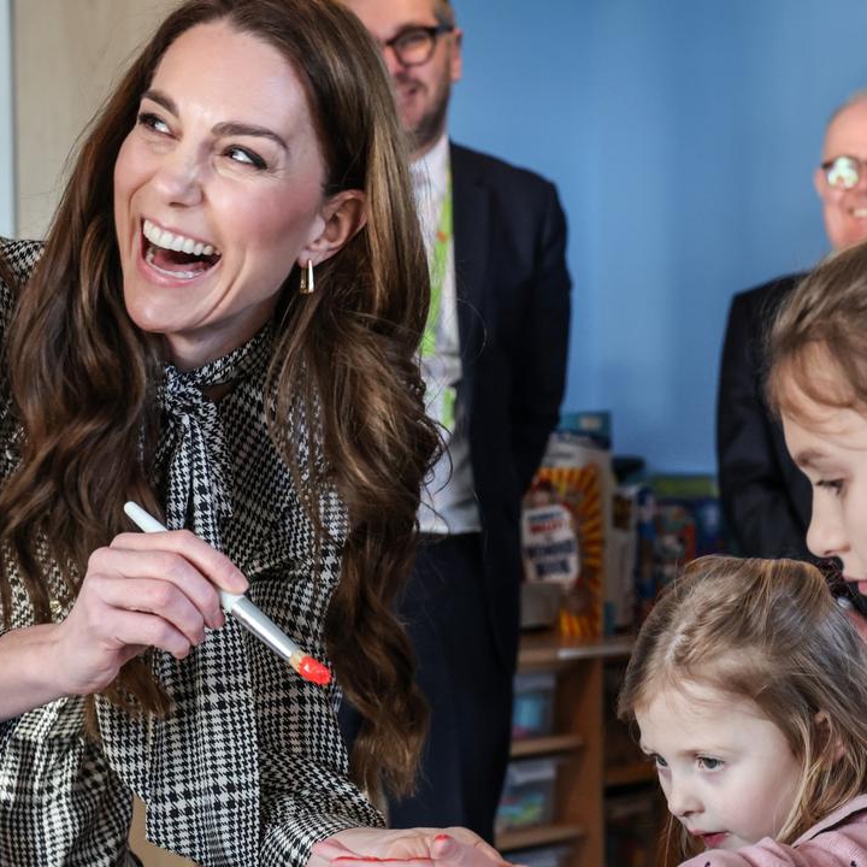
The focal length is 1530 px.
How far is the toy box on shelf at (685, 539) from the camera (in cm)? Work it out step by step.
Edge pixels: (652, 475), (662, 586)
Real size: about 25.2 cm
Size in pixels = sqrt((662 - 652)^2 + (586 - 475)^2) = 111 px
Depth = focal length * real size / size in pixels = 1530 * 25.2 / 111 = 347.4 cm
